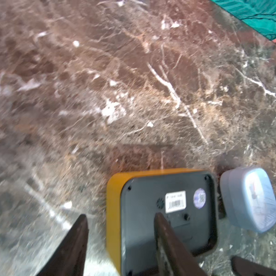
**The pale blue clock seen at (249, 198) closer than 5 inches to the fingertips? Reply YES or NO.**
NO

